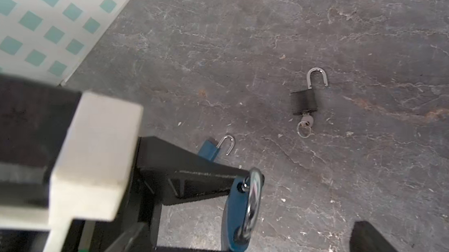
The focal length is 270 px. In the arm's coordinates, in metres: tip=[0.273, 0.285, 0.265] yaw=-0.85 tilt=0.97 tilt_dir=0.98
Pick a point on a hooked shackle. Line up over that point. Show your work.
Hooked shackle: at (231, 137)
Going straight down, the gripper lands at: (327, 234)
Gap right in the image ≈ -0.119 m
Gap up in the image ≈ 0.116 m
Image right, in the arm's axes = (cos(yaw), sin(yaw)) = (cos(-0.85), sin(-0.85)) = (0.660, -0.751)
Image up, in the arm's axes = (-sin(yaw), cos(yaw)) = (0.751, 0.660)
Move = gap right × image right + gap up × image up = -0.119 × (0.660, -0.751) + 0.116 × (0.751, 0.660) = (0.009, 0.166) m
Goal = tip + move = (0.273, 0.285) + (0.009, 0.166) = (0.282, 0.451) m
Length of the move = √(0.009² + 0.166²) = 0.166 m
Lined up before moving (within 0.02 m)? 0.166 ≥ 0.02, so no
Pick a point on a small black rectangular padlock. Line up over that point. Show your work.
Small black rectangular padlock: at (303, 100)
Going straight down, the gripper lands at: (327, 234)
Gap right in the image ≈ -0.010 m
Gap up in the image ≈ 0.149 m
Image right, in the arm's axes = (cos(yaw), sin(yaw)) = (cos(-0.85), sin(-0.85)) = (0.660, -0.751)
Image up, in the arm's axes = (-sin(yaw), cos(yaw)) = (0.751, 0.660)
Move = gap right × image right + gap up × image up = -0.010 × (0.660, -0.751) + 0.149 × (0.751, 0.660) = (0.105, 0.106) m
Goal = tip + move = (0.273, 0.285) + (0.105, 0.106) = (0.378, 0.391) m
Length of the move = √(0.105² + 0.106²) = 0.149 m
Lined up before moving (within 0.02 m)? 0.149 ≥ 0.02, so no
